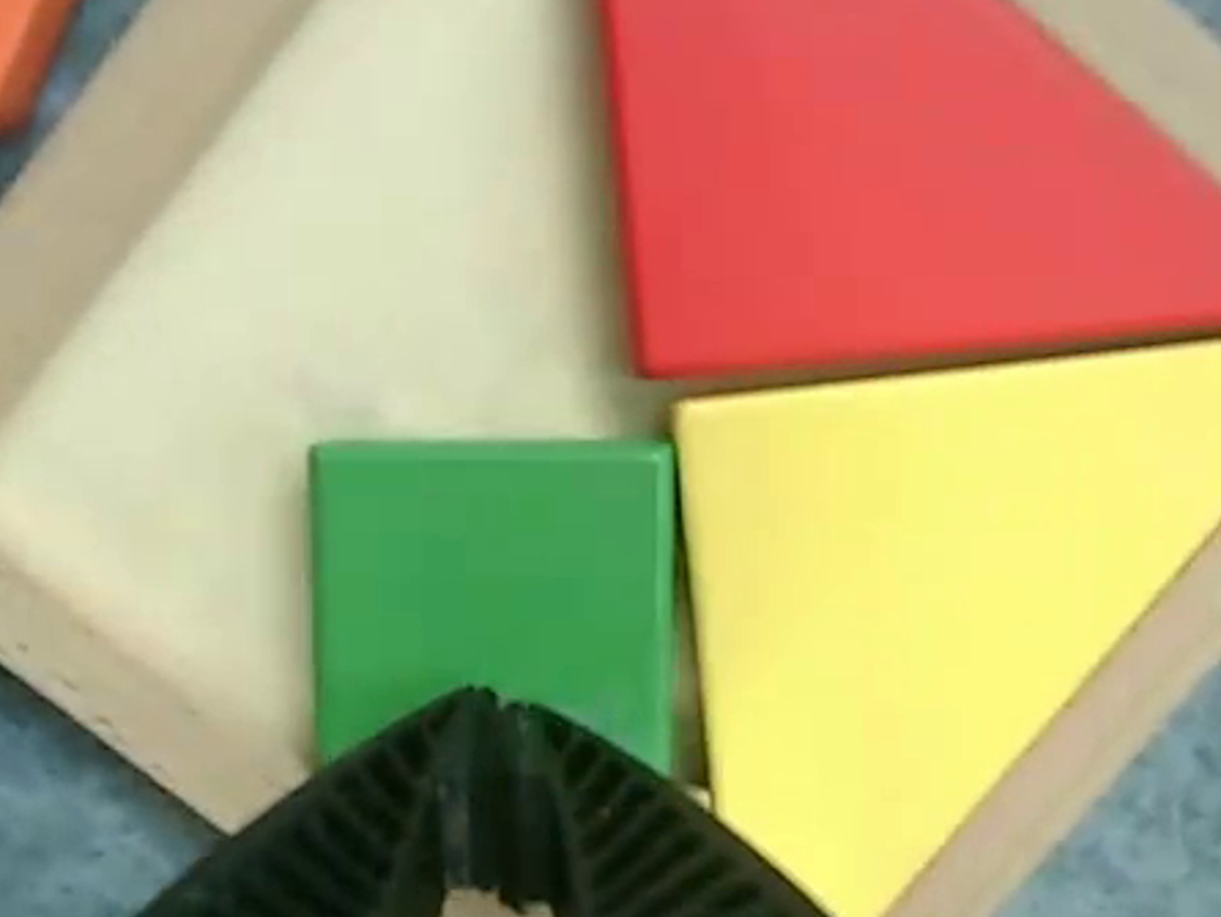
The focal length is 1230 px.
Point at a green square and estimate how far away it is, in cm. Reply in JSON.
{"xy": [491, 576], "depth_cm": 11.8}
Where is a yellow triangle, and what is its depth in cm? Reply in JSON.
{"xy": [959, 576], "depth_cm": 12.0}
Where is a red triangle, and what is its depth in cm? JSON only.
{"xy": [877, 116], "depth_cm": 11.5}
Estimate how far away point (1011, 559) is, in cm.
12.0
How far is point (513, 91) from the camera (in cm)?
12.0
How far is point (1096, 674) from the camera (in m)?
0.122
